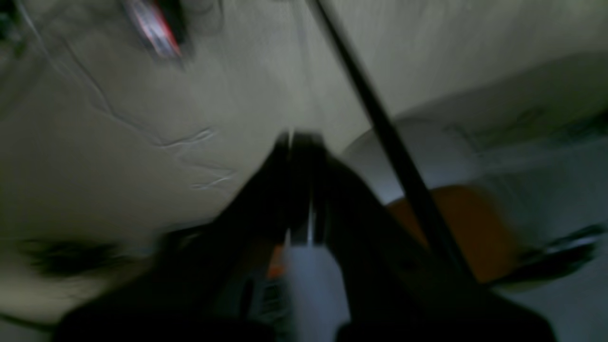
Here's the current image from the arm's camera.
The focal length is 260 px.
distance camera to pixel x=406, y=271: 0.055 meters.
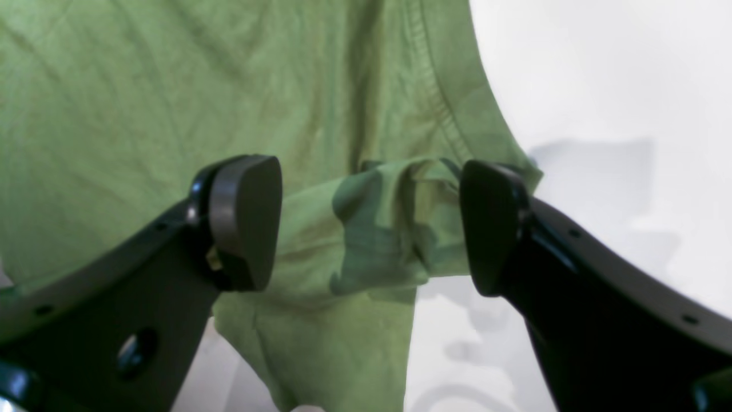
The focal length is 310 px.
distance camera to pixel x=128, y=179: 0.267 meters.
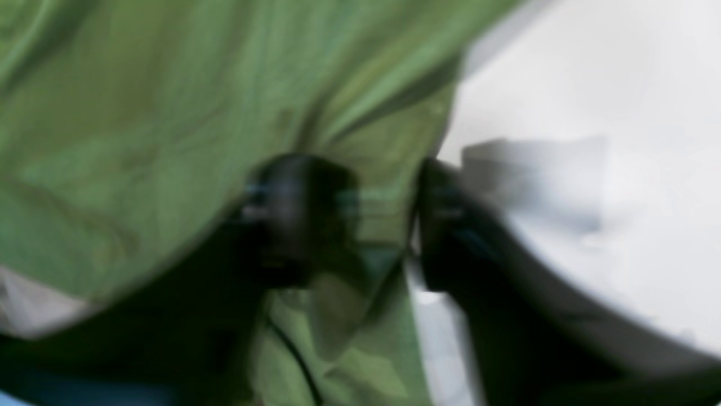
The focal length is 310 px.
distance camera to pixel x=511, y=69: 0.097 meters.
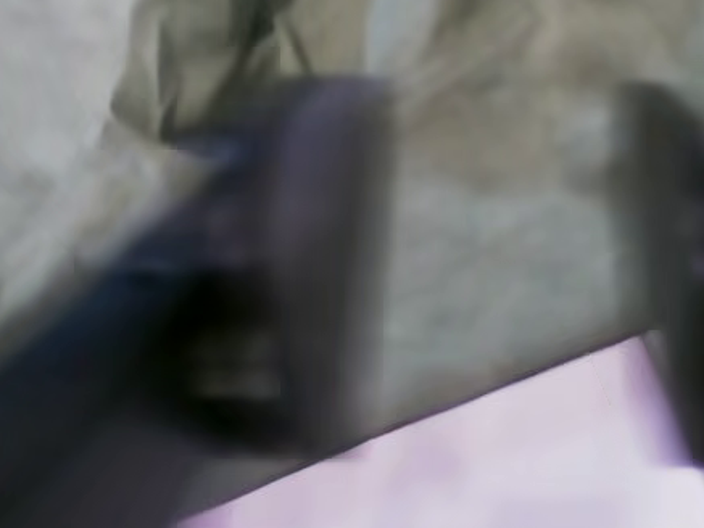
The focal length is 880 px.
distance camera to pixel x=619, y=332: 0.194 meters.
